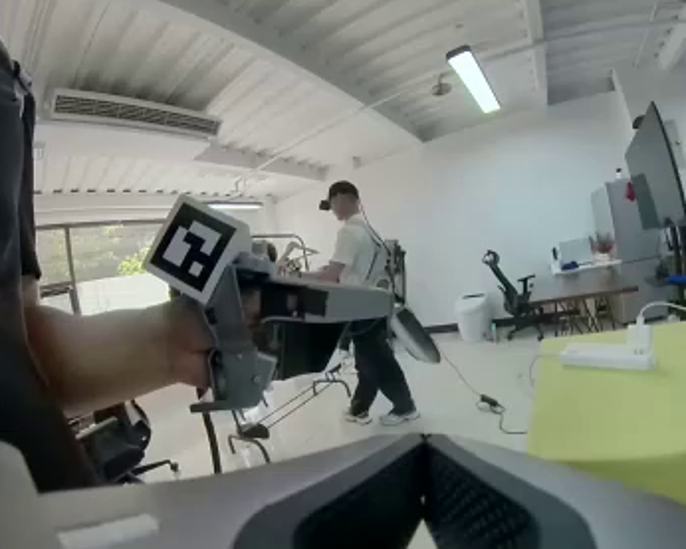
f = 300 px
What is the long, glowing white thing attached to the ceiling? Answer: A ceiling light
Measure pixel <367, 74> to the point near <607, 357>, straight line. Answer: ~298 cm
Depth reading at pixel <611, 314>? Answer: ~242 cm
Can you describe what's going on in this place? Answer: A person in a cap, a light top and dark trousers stands in a bright white room with some equipment around them. In the foreground, someone's arm reaches in beside a gripper-like device carrying a black-and-white square marker. Desks, an office chair and a large screen are off to the right.
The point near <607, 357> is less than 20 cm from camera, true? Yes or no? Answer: no
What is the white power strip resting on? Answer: It is resting on the yellow-green surface at the right.
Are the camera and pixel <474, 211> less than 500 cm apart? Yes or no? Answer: yes
